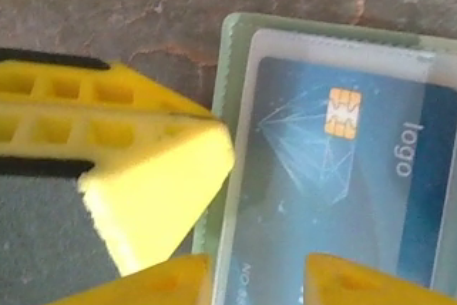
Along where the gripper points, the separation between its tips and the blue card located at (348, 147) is 4.1 cm.
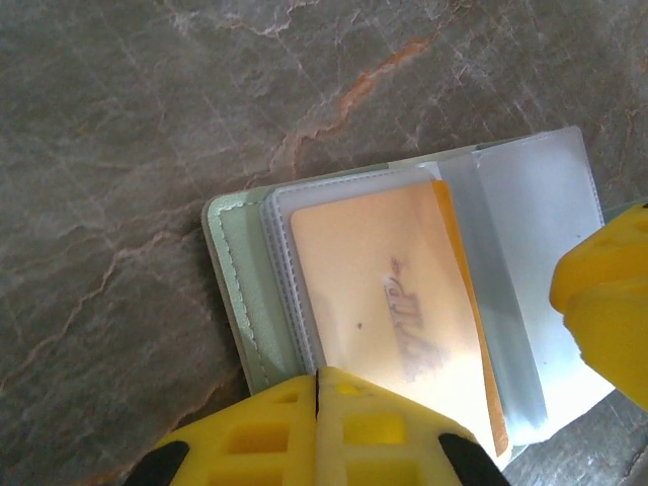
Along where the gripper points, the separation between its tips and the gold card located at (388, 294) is 2.0 cm.
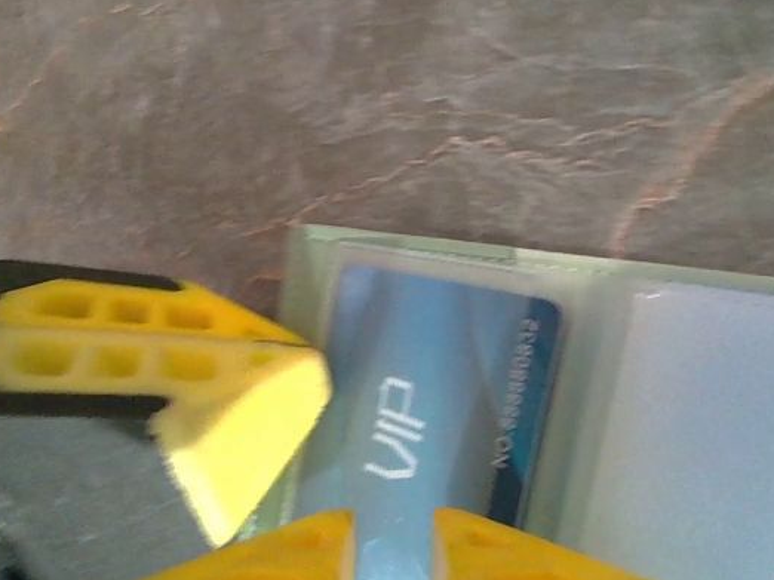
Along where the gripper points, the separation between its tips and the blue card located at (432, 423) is 2.8 cm.
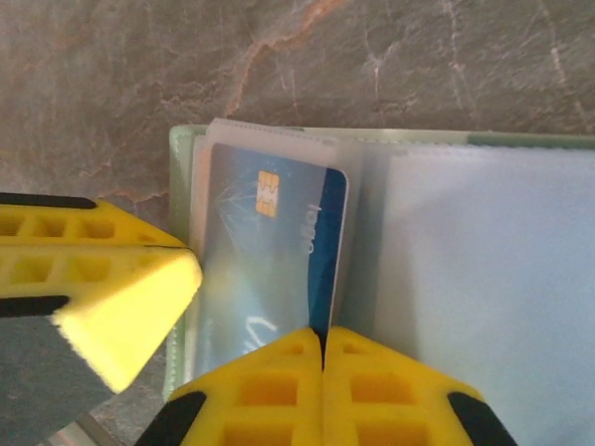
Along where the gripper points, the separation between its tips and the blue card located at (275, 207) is 2.0 cm.
